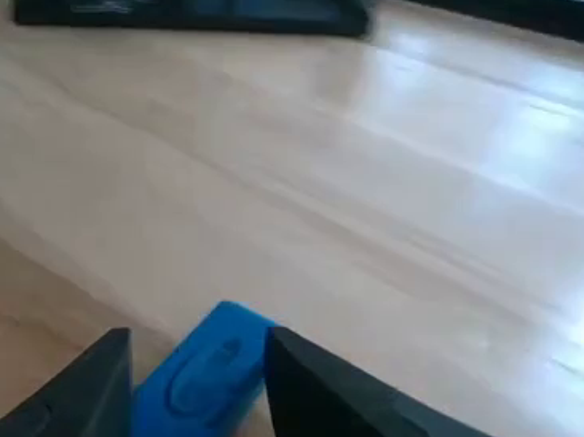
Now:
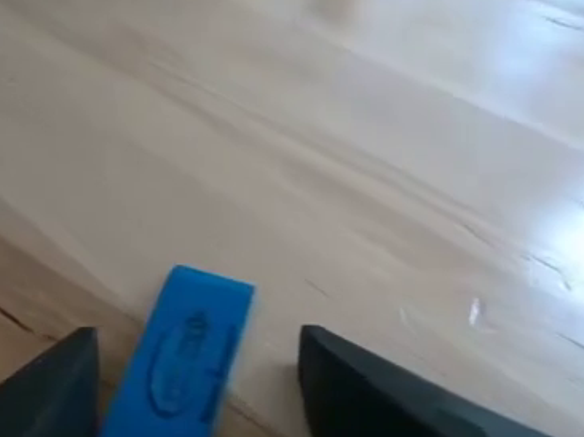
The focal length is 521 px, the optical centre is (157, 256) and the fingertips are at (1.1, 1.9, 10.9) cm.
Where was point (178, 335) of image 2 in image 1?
[209, 354]
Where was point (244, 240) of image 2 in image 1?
[269, 278]
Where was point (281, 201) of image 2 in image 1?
[302, 248]
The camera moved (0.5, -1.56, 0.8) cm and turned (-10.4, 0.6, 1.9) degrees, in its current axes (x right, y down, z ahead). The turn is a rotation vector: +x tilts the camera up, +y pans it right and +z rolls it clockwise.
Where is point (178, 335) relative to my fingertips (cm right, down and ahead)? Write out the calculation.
Match in image 1: (209, 354)
Lens distortion: small
Without the rotation = (209, 354) rotated by (10.4, -0.6, -1.9) degrees = (204, 257)
Shift in y = 257 − 335 = -78 px
Pixels from centre = 257 − 256 = 1 px
Depth = (focal length × move down − pixels from centre × move ahead) ÷ shift = (521 × (-1.56) − 1 × 0.8) ÷ (-78) = (-812.76 − 0.8) ÷ (-78) = -813.56 ÷ (-78) = 10.4 cm
Right of the camera = (x − centre x) × depth ÷ focal length = (178 − 157) × 10.4 ÷ 521 = 0.4 cm
Down from the camera = (y − centre y) × depth ÷ focal length = (335 − 256) × 10.4 ÷ 521 = 1.6 cm
Offset = (right, down, depth) − fingertips = (0.4, 1.6, 10.4) − (1.1, 1.9, 10.9) = (-0.7, -0.3, -0.5) cm
Would the fingertips close on that exact spot? yes
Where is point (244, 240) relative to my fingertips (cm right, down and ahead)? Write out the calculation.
Match in image 1: (269, 278)
Lens distortion: small
Without the rotation = (269, 278) rotated by (10.4, -0.6, -1.9) degrees = (263, 179)
Shift in y = 179 − 240 = -61 px
Pixels from centre = 179 − 256 = -77 px
Depth = (focal length × move down − pixels from centre × move ahead) ÷ shift = (521 × (-1.56) − (-77) × 0.8) ÷ (-61) = (-812.76 − (-61.6)) ÷ (-61) = -751.16 ÷ (-61) = 12.3 cm
Right of the camera = (x − centre x) × depth ÷ focal length = (244 − 157) × 12.3 ÷ 521 = 2.1 cm
Down from the camera = (y − centre y) × depth ÷ focal length = (240 − 256) × 12.3 ÷ 521 = -0.4 cm
Offset = (right, down, depth) − fingertips = (2.1, -0.4, 12.3) − (1.1, 1.9, 10.9) = (1.0, -2.3, 1.4) cm
Would the fingertips close on that exact spot? no
